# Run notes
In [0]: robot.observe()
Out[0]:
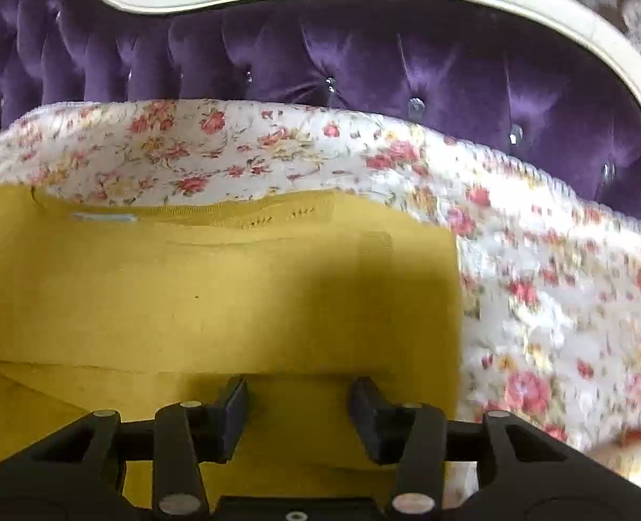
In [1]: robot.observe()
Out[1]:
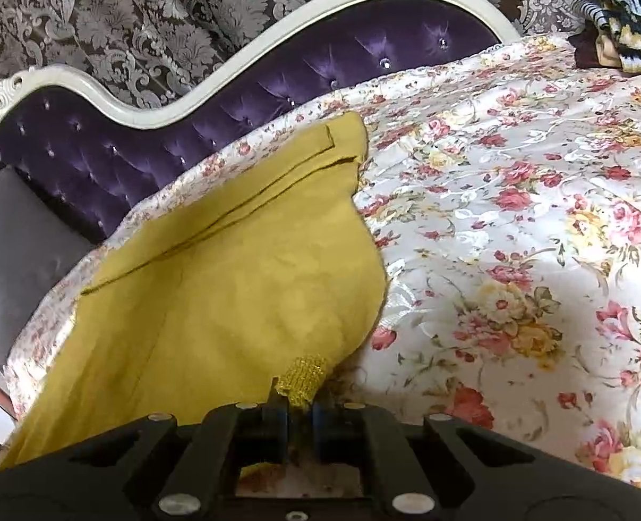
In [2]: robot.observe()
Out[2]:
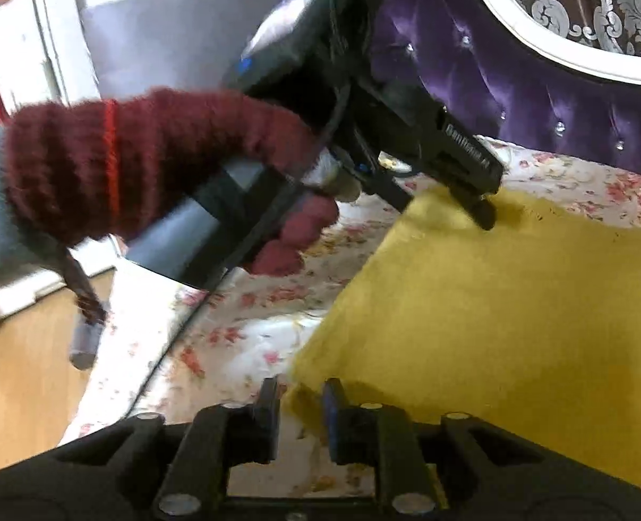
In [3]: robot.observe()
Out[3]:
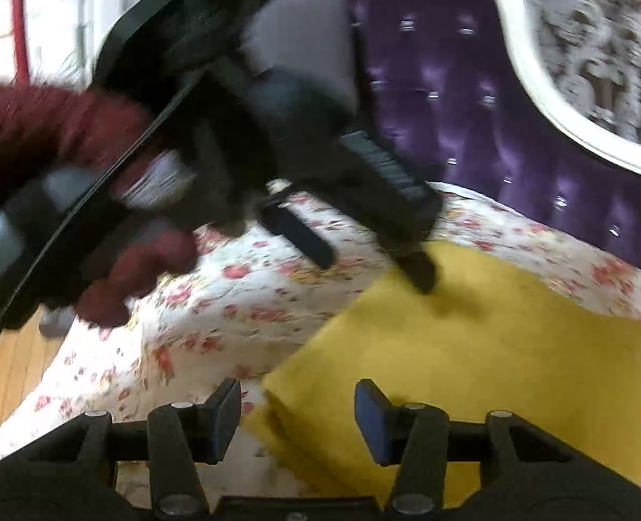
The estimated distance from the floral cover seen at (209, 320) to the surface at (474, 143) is 480 millimeters.
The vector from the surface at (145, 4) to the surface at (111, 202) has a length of 61 millimeters.
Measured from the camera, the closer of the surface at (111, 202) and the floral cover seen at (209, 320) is the surface at (111, 202).
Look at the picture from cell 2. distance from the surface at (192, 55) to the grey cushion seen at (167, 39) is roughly 44 millimeters
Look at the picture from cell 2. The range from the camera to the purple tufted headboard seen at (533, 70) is 443 millimeters.
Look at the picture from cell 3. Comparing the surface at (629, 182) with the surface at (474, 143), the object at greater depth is the surface at (474, 143).
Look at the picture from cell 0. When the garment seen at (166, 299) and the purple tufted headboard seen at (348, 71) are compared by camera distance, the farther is the purple tufted headboard.
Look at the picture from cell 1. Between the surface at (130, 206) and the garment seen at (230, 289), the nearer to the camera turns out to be the garment seen at (230, 289).
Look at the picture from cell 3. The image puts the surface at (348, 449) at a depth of 158 millimeters.
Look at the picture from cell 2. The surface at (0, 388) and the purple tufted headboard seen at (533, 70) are 1296 millimeters apart.
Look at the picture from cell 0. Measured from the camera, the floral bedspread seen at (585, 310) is 209 millimeters away.
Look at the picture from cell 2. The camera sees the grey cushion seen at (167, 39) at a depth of 440 millimeters.
